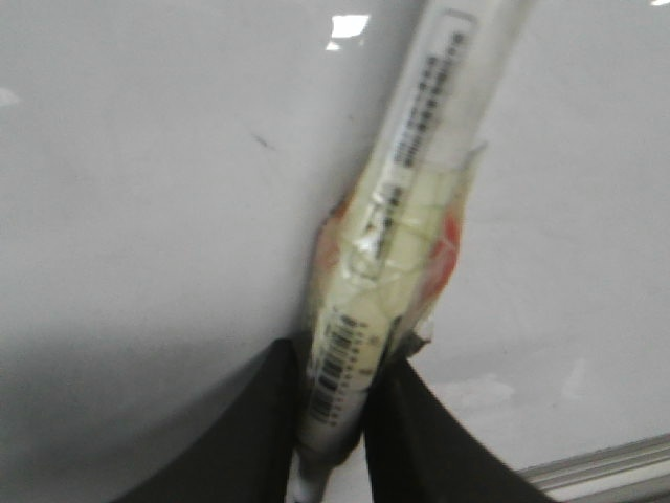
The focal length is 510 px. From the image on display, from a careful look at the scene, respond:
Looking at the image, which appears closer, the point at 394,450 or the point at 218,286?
the point at 394,450

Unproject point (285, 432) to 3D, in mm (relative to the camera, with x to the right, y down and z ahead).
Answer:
(-8, 30, 78)

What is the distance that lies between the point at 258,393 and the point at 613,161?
89 mm

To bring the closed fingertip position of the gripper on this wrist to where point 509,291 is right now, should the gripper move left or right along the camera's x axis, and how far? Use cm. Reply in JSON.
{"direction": "right", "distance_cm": 4.1}

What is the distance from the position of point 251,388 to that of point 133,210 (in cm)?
4.1

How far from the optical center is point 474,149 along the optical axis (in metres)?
0.106

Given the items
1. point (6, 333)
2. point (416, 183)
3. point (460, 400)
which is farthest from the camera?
point (460, 400)

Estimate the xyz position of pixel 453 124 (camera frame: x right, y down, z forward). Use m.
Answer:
(0.019, -0.017, 0.081)

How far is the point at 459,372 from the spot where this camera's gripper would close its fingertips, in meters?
0.032

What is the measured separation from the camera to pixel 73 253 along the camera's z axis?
0.332ft

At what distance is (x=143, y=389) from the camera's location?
0.109m

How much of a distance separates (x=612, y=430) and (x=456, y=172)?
0.102 metres

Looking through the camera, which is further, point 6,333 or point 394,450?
point 6,333

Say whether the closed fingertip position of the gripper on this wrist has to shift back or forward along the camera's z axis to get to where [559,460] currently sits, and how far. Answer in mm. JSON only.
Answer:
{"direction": "forward", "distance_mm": 27}

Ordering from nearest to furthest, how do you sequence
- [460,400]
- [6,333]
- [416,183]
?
1. [416,183]
2. [6,333]
3. [460,400]

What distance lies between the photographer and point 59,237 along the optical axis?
0.100 meters

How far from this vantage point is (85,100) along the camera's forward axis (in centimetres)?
9.3

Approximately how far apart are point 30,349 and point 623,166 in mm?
131

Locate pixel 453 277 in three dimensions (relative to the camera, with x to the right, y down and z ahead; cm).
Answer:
(2.7, 1.1, 11.7)

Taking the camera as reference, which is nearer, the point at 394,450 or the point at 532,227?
the point at 394,450

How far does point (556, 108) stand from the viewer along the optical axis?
107 millimetres

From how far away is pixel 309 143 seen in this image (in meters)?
0.099

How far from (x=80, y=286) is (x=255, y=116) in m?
0.048

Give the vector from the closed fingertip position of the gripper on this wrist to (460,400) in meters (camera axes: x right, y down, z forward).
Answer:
(0.032, 0.010, 0.014)

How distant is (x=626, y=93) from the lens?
108mm

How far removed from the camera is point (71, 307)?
104 millimetres
